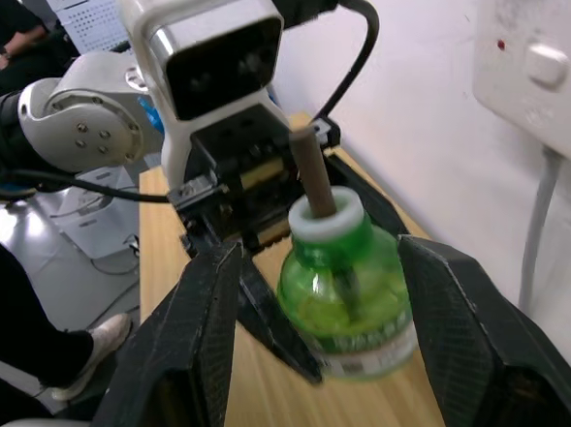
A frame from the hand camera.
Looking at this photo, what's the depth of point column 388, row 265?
approx. 11.2 centimeters

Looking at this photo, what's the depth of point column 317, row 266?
approx. 11.2 centimeters

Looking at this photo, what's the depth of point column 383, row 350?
approx. 11.5 centimeters

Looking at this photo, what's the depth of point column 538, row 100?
approx. 15.7 centimeters

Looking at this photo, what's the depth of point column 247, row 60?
approx. 12.8 centimeters

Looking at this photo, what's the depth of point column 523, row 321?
approx. 6.3 centimeters

